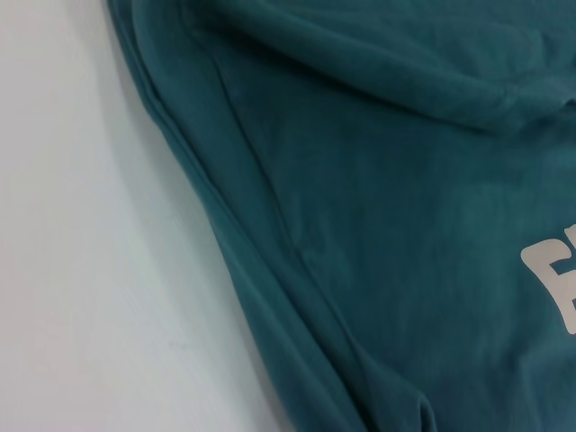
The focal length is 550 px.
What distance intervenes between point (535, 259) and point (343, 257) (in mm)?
114

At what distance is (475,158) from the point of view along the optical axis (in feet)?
0.943

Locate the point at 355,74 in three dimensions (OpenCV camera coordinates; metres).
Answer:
(0.035, -0.069, 0.263)

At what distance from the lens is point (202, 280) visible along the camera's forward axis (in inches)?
7.95

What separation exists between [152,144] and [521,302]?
18.3cm

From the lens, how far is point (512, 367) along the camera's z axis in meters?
0.241

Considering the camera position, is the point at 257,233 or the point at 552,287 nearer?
the point at 257,233

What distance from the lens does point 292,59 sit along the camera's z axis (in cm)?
25.4

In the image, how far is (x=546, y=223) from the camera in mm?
292

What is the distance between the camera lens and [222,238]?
0.209m

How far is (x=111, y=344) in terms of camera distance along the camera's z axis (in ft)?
0.592

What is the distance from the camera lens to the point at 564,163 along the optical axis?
32.0cm

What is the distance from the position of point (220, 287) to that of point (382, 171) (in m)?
0.098

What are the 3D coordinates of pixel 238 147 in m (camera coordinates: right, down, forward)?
(-0.018, -0.030, 0.225)

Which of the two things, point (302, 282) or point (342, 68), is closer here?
point (302, 282)
